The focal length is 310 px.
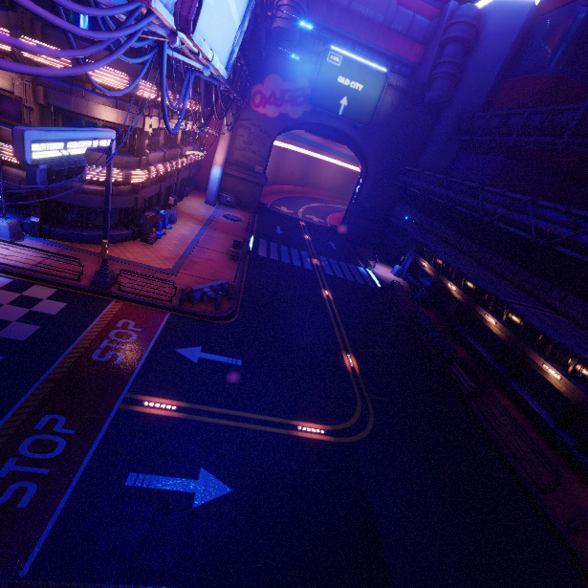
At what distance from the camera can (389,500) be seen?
10.3 m

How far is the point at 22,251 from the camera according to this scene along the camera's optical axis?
15.8 metres

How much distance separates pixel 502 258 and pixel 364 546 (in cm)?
2003

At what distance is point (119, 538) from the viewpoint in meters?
7.33

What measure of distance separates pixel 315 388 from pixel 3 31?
20.2 meters

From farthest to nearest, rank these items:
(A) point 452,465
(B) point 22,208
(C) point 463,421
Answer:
(B) point 22,208 → (C) point 463,421 → (A) point 452,465

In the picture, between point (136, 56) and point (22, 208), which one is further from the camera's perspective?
point (22, 208)

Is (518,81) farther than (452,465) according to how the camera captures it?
Yes

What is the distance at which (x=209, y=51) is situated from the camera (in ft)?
30.7

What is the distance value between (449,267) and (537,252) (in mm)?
6817

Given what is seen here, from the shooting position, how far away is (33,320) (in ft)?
40.4

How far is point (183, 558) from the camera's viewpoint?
7.37 meters

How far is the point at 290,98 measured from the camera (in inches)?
1323

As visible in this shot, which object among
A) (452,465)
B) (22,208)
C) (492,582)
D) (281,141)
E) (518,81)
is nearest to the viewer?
(492,582)

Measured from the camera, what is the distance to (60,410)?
953 cm

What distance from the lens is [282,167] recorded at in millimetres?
56268

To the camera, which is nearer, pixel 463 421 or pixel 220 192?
pixel 463 421

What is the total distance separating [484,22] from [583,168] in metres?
18.1

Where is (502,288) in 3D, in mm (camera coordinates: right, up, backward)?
(11684, 328, -17080)

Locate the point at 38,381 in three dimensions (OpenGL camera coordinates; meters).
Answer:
(-8.40, -2.89, -10.13)

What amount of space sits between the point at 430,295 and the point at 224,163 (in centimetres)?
2539

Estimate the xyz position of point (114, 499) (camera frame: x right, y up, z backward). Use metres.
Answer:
(-4.65, -5.32, -7.97)

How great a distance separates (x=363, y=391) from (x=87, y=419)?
1118 centimetres
